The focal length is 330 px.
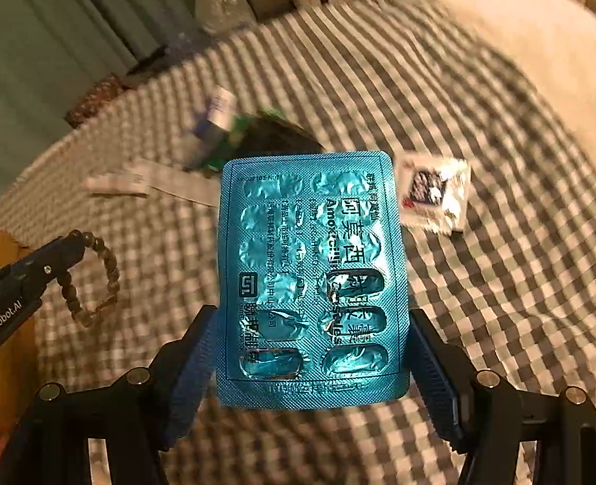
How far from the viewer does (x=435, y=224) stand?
227mm

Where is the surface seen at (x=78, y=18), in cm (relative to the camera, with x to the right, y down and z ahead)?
(-129.1, -124.9, 122.2)

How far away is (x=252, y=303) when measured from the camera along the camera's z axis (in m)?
0.111

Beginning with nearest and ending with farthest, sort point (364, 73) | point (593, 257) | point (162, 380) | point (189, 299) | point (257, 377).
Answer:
point (162, 380)
point (257, 377)
point (593, 257)
point (189, 299)
point (364, 73)

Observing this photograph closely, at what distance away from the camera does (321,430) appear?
19.1cm

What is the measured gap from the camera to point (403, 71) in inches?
11.06

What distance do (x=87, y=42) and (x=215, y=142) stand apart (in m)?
1.884

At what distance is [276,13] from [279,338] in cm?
190.5

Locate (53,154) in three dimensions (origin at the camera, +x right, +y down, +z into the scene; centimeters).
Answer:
(-42.2, -14.3, 43.2)

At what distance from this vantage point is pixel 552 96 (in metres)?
0.226

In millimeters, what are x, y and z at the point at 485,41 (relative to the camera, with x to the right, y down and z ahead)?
(210, -225, 272)

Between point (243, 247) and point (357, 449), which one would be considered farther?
point (357, 449)

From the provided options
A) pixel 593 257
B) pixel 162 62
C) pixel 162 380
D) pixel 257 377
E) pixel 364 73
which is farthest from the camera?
pixel 162 62

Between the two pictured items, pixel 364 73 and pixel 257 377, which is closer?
pixel 257 377

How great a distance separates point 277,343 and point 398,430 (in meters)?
0.131

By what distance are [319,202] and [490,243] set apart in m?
0.160

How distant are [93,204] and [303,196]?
0.350 m

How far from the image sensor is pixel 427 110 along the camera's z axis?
0.259 meters

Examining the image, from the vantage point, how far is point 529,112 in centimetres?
21.8

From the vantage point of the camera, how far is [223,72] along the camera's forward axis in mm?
361

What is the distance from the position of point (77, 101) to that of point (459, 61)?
1746 mm

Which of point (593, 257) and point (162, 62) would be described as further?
point (162, 62)

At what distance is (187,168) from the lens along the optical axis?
1.047 feet
